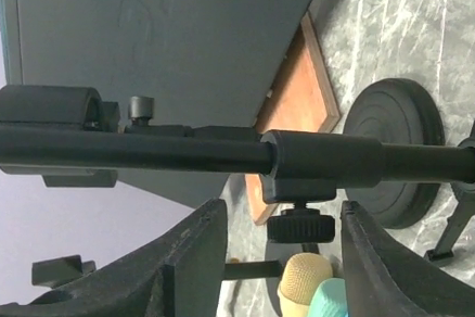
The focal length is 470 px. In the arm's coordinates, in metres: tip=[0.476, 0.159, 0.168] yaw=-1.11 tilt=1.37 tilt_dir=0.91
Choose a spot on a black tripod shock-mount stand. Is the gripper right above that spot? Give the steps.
Black tripod shock-mount stand: pixel (53, 135)
Going straight down, the gripper lands at: (303, 208)
Error right in the image: about -0.001 m
Error up in the image: about 0.017 m
Image right, in the arm's axes = (cos(yaw), sin(yaw)) = (cos(-1.11), sin(-1.11)) = (0.445, -0.896)
Image up, in the arm's axes = (-sin(yaw), cos(yaw)) = (0.896, 0.445)
Move = error right * image right + error up * image up = -0.001 * (0.445, -0.896) + 0.017 * (0.896, 0.445) = (0.015, 0.008) m
Target = tip + move = (0.476, 0.159) + (0.015, 0.008) = (0.491, 0.167) m
Distance to move = sqrt(0.015^2 + 0.008^2) = 0.017 m
Lined up (within 0.02 m)? 0.017 < 0.02, so yes
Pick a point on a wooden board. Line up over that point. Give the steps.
Wooden board: pixel (299, 108)
Going straight down, the gripper lands at: (303, 208)
Error right in the image: about -0.275 m
Error up in the image: about 0.126 m
Image right, in the arm's axes = (cos(yaw), sin(yaw)) = (cos(-1.11), sin(-1.11)) = (0.445, -0.896)
Image up, in the arm's axes = (-sin(yaw), cos(yaw)) = (0.896, 0.445)
Move = error right * image right + error up * image up = -0.275 * (0.445, -0.896) + 0.126 * (0.896, 0.445) = (-0.009, 0.302) m
Target = tip + move = (0.476, 0.159) + (-0.009, 0.302) = (0.467, 0.461) m
Distance to move = sqrt((-0.009)^2 + 0.302^2) = 0.302 m
Lined up to begin with (within 0.02 m)? 0.302 >= 0.02, so no
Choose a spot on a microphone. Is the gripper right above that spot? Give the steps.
Microphone: pixel (306, 273)
Going straight down, the gripper lands at: (303, 208)
Error right in the image: about -0.229 m
Error up in the image: about -0.032 m
Image right, in the arm's axes = (cos(yaw), sin(yaw)) = (cos(-1.11), sin(-1.11)) = (0.445, -0.896)
Image up, in the arm's axes = (-sin(yaw), cos(yaw)) = (0.896, 0.445)
Move = error right * image right + error up * image up = -0.229 * (0.445, -0.896) + (-0.032) * (0.896, 0.445) = (-0.131, 0.191) m
Target = tip + move = (0.476, 0.159) + (-0.131, 0.191) = (0.345, 0.350) m
Distance to move = sqrt((-0.131)^2 + 0.191^2) = 0.232 m
Lined up (within 0.02 m)? 0.232 >= 0.02, so no
